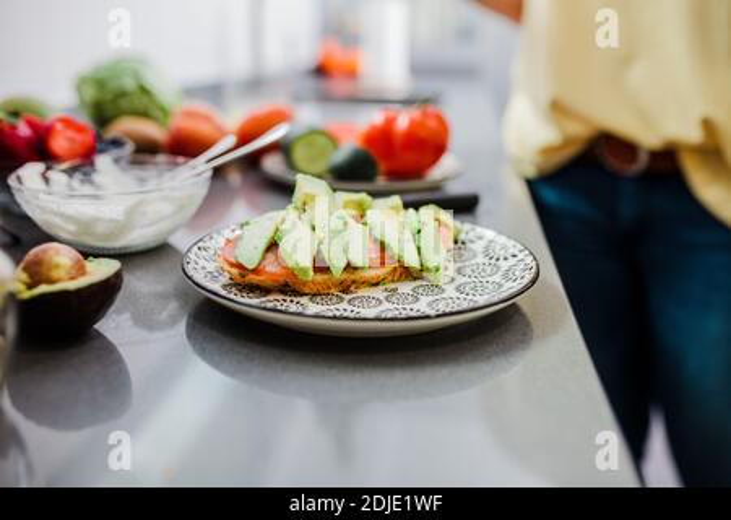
Q1. For real, which is bigger: the toast with toppings seen at (338,242) or the white plate with patterned rim seen at (380,306)?
A1. the white plate with patterned rim

Q2. Need to know the nearer one: the metal spoon in bowl seen at (241,150) or the halved avocado seen at (70,301).
A2. the halved avocado

